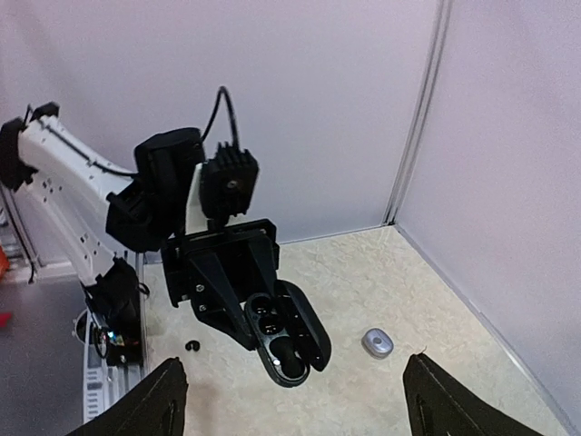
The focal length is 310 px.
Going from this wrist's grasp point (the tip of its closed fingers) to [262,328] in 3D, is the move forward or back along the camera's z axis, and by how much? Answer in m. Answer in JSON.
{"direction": "forward", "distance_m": 0.094}

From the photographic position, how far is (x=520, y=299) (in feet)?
1.781

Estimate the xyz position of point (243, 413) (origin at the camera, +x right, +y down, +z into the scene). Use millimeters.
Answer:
(-77, 313, 421)

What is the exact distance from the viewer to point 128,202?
319 mm

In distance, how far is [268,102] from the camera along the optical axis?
2.019 ft

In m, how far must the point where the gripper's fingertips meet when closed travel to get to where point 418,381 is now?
0.040

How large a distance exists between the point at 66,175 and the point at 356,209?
0.746 meters

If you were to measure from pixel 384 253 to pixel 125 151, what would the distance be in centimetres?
66.9

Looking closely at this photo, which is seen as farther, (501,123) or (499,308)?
(499,308)

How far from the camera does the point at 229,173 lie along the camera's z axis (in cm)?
19.4

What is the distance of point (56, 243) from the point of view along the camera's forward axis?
595 mm

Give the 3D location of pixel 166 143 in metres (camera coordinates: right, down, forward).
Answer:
(-0.119, -0.070, 0.273)

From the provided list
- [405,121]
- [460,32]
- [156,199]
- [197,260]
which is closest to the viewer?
[197,260]

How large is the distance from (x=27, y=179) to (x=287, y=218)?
611mm

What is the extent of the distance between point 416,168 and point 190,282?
765mm

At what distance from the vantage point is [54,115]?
0.329 metres

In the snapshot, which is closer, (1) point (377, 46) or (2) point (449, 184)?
(1) point (377, 46)

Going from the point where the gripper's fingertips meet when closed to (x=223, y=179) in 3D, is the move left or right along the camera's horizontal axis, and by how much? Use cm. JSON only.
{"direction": "left", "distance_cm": 4.5}

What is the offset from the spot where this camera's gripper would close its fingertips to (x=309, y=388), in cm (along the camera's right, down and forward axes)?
(2.8, 23.9, 37.8)

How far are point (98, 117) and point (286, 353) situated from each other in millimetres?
560

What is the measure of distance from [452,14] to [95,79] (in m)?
0.814

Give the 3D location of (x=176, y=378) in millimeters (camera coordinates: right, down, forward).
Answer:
(-37, 52, 87)

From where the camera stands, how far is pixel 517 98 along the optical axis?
1.623 ft

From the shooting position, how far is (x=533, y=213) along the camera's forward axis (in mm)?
505

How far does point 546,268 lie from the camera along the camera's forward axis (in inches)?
18.89

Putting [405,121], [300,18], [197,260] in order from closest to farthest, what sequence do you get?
[197,260] < [300,18] < [405,121]

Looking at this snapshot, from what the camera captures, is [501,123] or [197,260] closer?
[197,260]
